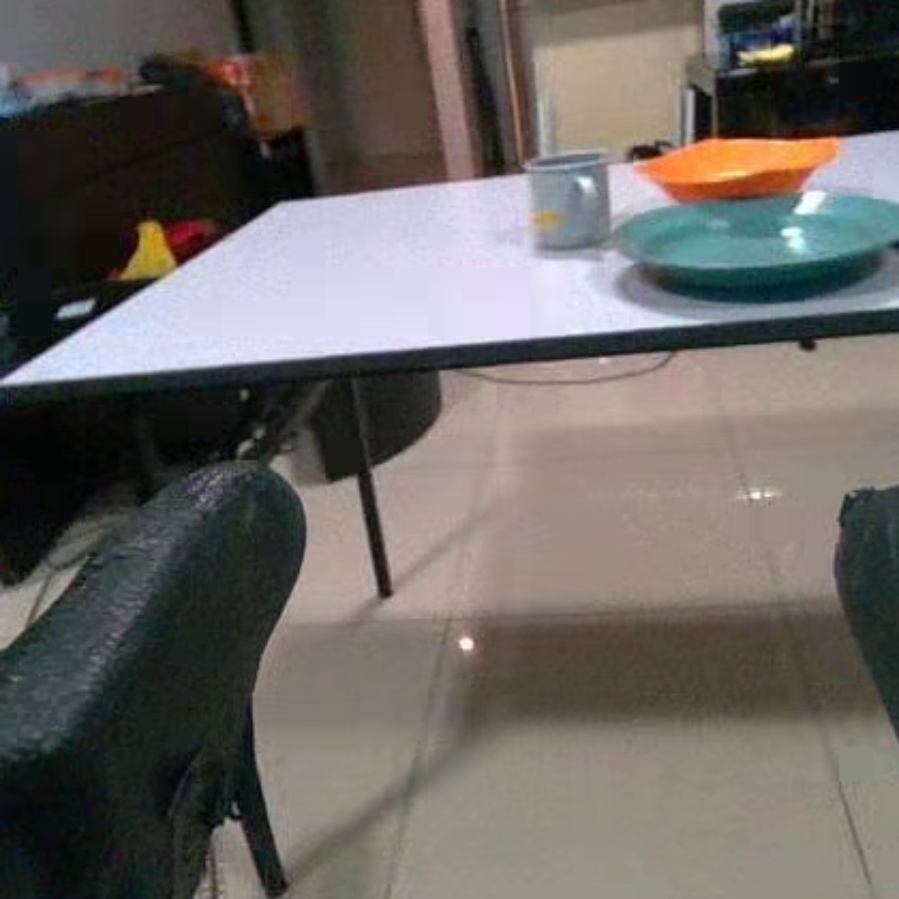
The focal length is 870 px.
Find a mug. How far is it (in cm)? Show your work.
Position in the image: (570, 183)
Endpoints: (531, 202), (608, 197)
Size in pixels = sqrt((608 - 531)^2 + (202 - 197)^2) = 77 px
Physical size ≈ 7.4 cm
Distance = focal length * physical size / size in pixels = 870 * 7.4 / 77 = 83.6 cm
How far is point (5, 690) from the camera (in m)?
0.062
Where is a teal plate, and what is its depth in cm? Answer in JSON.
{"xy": [780, 240], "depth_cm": 71.8}
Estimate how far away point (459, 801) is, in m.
1.081
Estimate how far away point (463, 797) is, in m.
1.086
